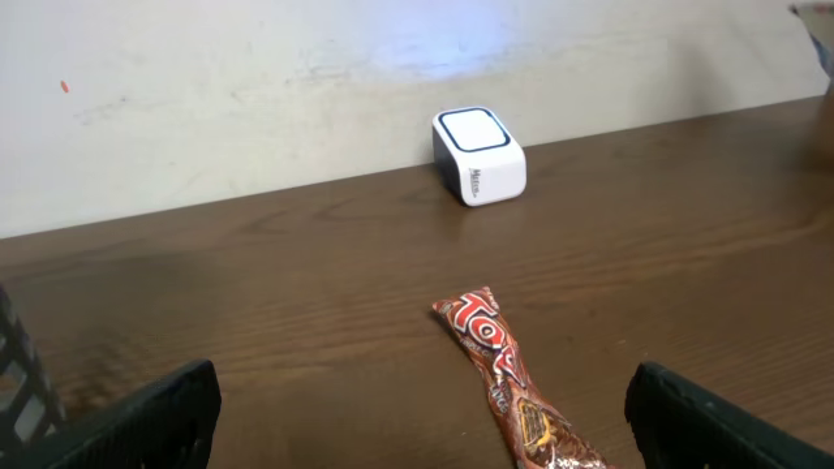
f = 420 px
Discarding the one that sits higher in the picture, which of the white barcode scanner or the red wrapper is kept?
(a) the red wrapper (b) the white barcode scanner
(a)
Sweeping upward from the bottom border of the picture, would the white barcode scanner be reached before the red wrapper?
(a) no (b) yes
(a)
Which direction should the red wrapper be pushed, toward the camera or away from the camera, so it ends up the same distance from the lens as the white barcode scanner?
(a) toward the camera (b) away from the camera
(b)
